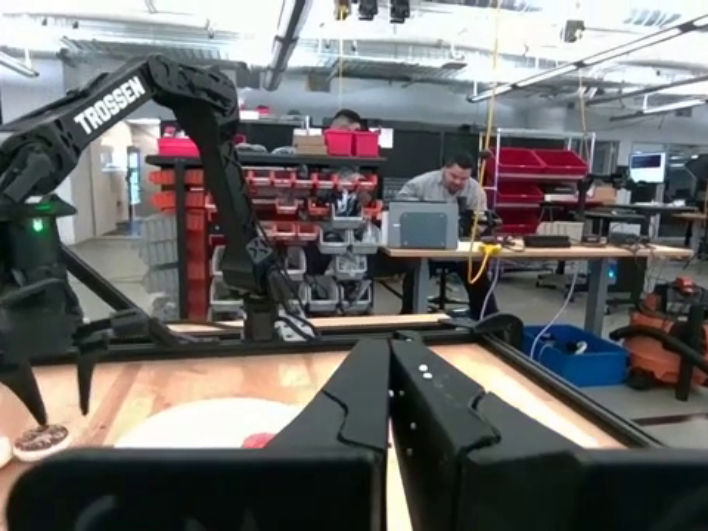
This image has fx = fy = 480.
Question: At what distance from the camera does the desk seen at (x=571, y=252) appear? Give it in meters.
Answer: 2.50 m

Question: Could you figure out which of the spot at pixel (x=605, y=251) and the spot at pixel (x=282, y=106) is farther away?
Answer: the spot at pixel (x=282, y=106)

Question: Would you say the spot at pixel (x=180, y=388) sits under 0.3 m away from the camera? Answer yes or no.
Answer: no

